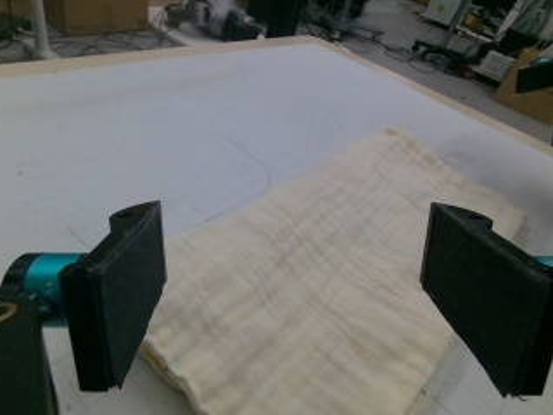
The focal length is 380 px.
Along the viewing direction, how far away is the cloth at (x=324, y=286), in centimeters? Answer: 21.0 centimeters.
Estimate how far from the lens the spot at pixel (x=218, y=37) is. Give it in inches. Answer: 91.2 inches.
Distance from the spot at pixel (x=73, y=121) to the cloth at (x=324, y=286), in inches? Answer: 8.7 inches.
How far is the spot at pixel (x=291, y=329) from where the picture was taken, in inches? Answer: 7.2 inches.
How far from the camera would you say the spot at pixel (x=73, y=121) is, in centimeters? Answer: 27.4 centimeters.
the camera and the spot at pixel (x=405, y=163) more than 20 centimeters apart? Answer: Yes.
